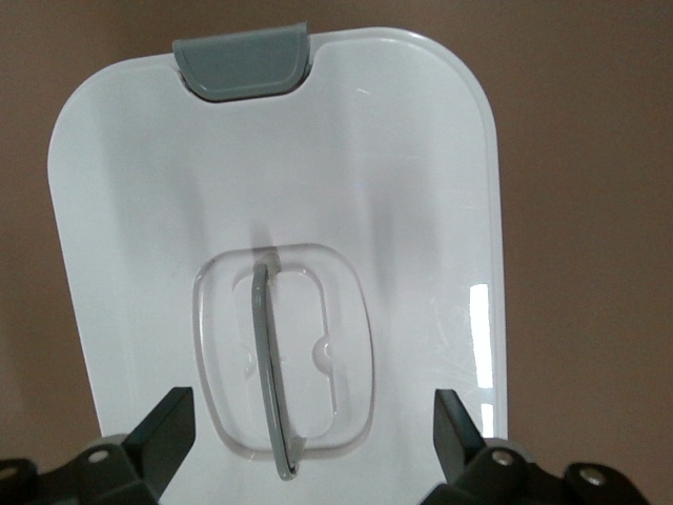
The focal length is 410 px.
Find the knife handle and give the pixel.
No knife handle in view

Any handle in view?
Yes

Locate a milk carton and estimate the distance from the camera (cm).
Not visible

